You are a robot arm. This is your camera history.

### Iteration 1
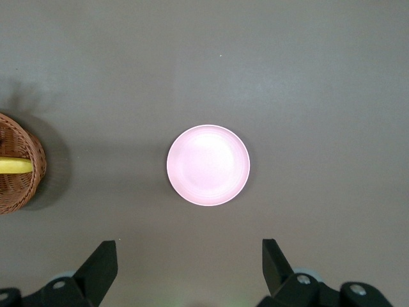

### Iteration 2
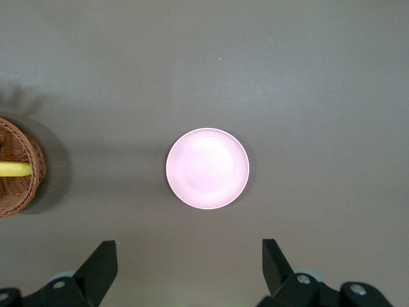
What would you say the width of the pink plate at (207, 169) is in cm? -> about 19.8 centimeters
